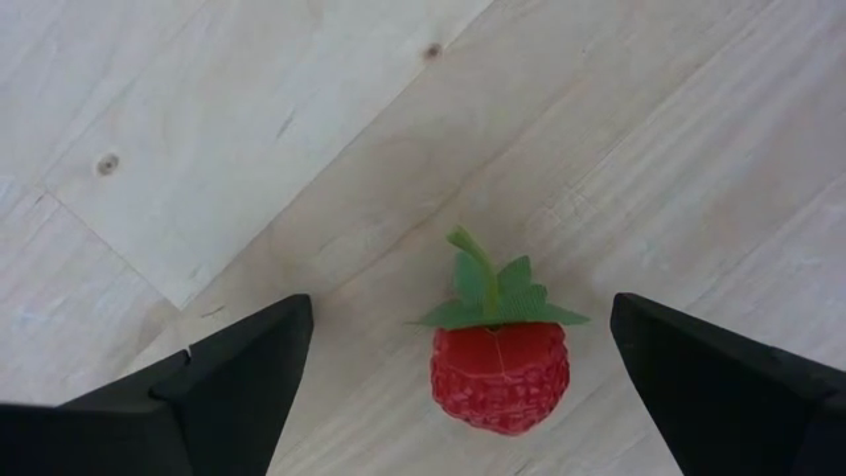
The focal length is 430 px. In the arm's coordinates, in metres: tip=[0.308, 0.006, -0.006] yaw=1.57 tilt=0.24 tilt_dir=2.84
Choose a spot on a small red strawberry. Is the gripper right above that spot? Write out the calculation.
Small red strawberry: at (500, 365)
Where the gripper would land: (466, 316)
Error right in the image: about 0.003 m
Error up in the image: about -0.003 m
Image right, in the arm's axes = (cos(yaw), sin(yaw)) = (cos(1.57), sin(1.57)) = (0.001, 1.000)
Image up, in the arm's axes = (-sin(yaw), cos(yaw)) = (-1.000, 0.001)
Move = error right * image right + error up * image up = 0.003 * (0.001, 1.000) + (-0.003) * (-1.000, 0.001) = (0.003, 0.003) m
Goal = tip + move = (0.308, 0.006) + (0.003, 0.003) = (0.311, 0.009) m
Distance to move = sqrt(0.003^2 + 0.003^2) = 0.004 m
Lined up (within 0.02 m)? 0.004 < 0.02, so yes
